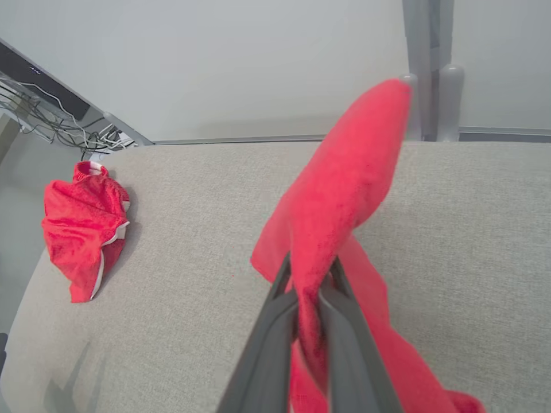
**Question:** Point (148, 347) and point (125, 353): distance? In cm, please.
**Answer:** 3.9 cm

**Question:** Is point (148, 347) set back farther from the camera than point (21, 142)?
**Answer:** no

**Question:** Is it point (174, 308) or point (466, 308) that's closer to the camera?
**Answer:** point (466, 308)

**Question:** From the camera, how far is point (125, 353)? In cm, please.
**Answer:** 33.5 cm

